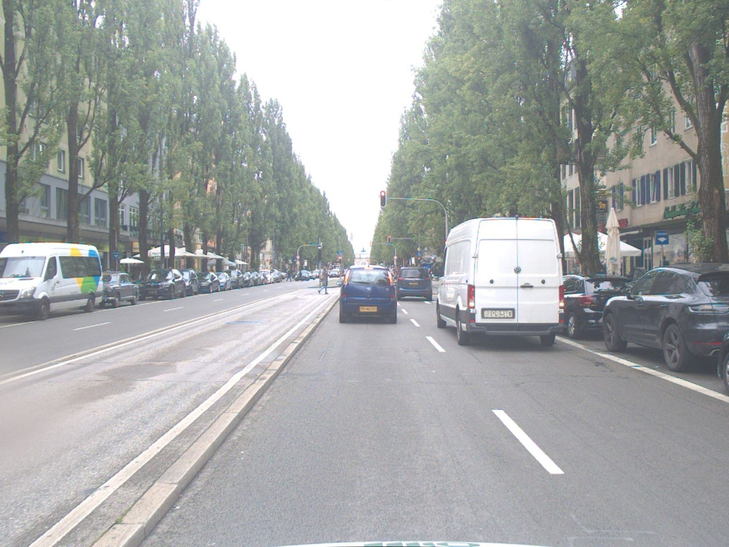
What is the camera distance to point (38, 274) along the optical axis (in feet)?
82.9

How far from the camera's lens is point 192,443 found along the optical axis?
619 cm

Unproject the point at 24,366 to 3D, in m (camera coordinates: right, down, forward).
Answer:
(-5.61, 1.47, 12.31)

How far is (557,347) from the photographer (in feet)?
48.8

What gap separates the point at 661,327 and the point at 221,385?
743 cm

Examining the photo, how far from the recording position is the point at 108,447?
6008 millimetres

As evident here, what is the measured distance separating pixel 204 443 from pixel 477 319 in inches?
344

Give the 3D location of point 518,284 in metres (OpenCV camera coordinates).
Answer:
(2.99, 0.20, 14.21)

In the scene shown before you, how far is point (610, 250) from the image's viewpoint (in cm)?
3620

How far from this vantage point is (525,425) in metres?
7.38

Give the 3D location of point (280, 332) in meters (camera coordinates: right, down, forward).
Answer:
(-1.91, 1.28, 16.95)

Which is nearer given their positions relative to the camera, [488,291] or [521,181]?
[488,291]

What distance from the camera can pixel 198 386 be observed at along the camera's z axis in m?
8.96

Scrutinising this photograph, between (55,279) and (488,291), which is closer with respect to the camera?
(488,291)

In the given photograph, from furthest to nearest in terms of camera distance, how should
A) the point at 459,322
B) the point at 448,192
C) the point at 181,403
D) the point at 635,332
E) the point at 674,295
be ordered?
1. the point at 448,192
2. the point at 459,322
3. the point at 635,332
4. the point at 674,295
5. the point at 181,403

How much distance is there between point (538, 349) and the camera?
14.4m

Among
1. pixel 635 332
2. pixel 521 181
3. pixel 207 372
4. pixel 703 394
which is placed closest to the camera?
pixel 703 394

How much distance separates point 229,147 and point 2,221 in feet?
121

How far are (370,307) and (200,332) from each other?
5.67 meters

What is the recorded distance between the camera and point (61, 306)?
26123mm

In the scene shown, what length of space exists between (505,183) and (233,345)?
2677cm

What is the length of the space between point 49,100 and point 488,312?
28006 millimetres
